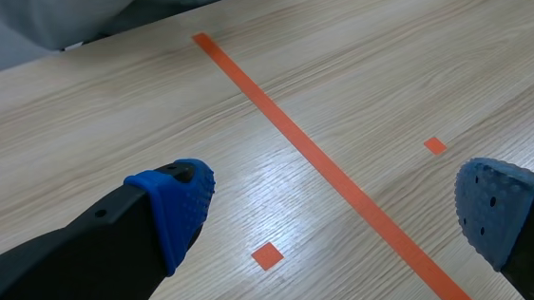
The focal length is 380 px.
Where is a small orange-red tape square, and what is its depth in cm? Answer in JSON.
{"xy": [267, 256], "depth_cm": 31.6}
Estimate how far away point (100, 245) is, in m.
0.08
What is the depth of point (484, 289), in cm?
30.3
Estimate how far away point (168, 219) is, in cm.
9.6
